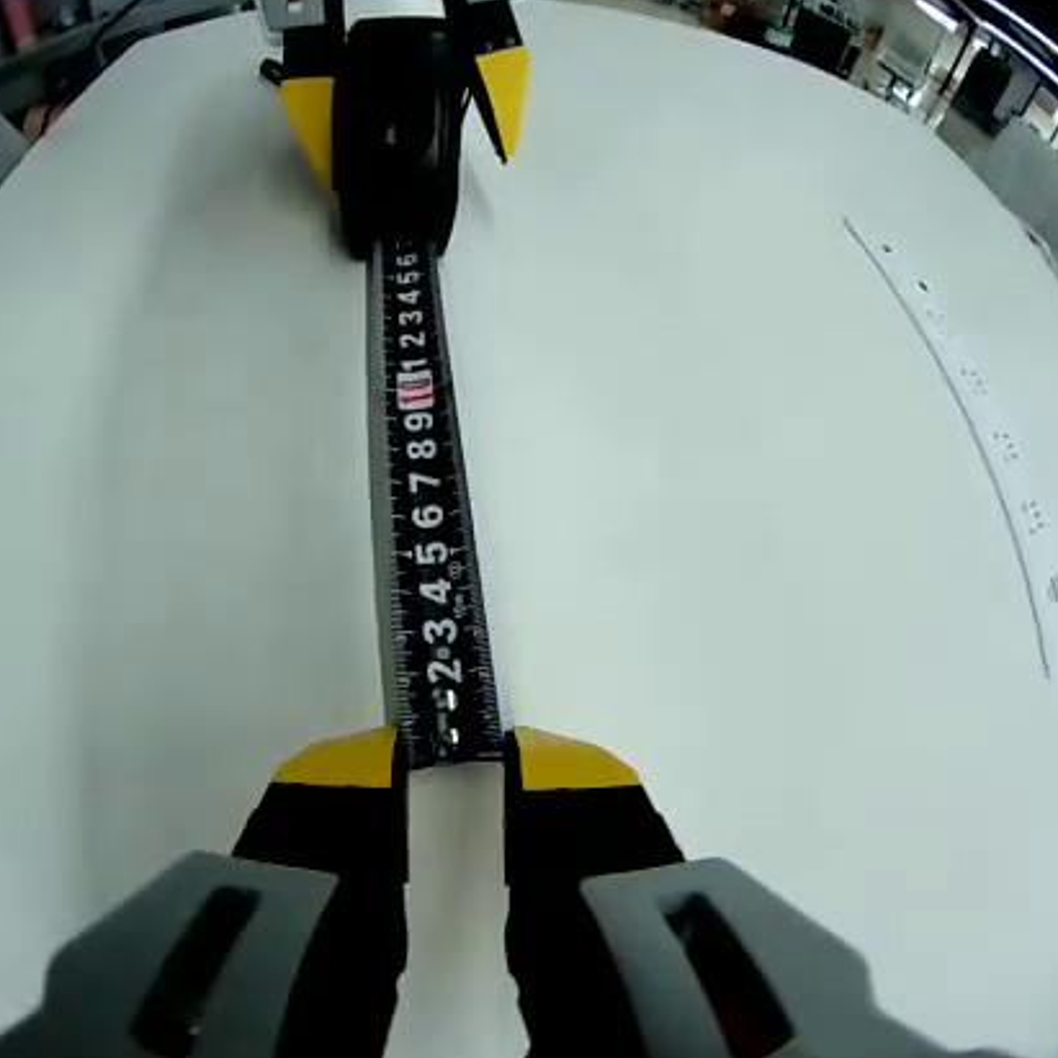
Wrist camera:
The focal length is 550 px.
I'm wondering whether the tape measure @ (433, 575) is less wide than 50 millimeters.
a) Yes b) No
a
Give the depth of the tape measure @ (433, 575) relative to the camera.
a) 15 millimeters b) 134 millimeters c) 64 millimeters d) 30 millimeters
b
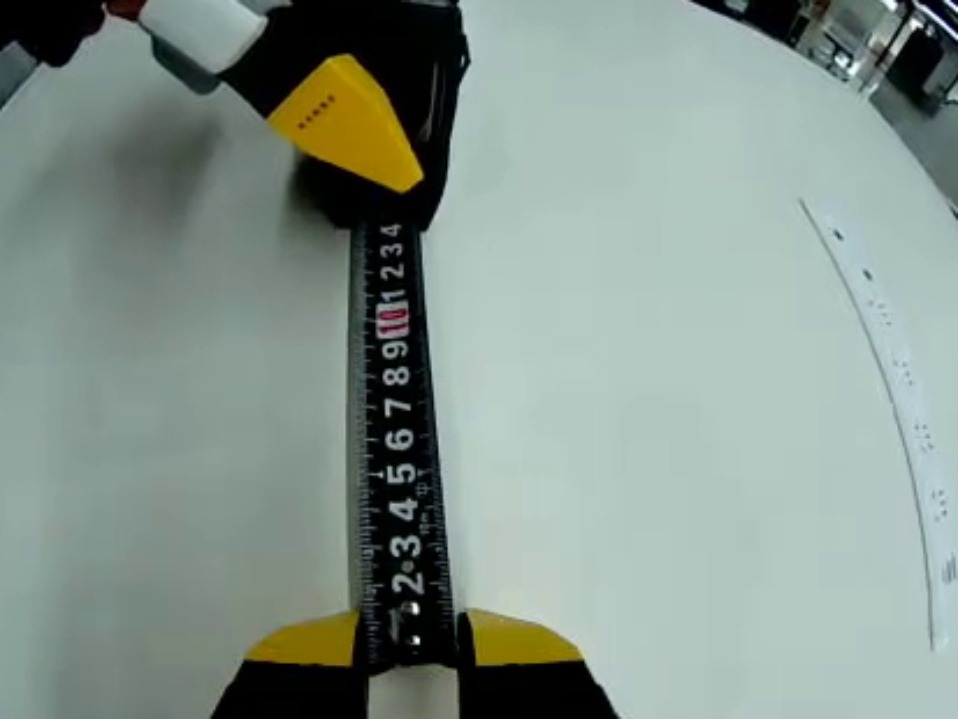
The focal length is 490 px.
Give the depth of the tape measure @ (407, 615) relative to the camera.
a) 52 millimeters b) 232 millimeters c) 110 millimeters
c
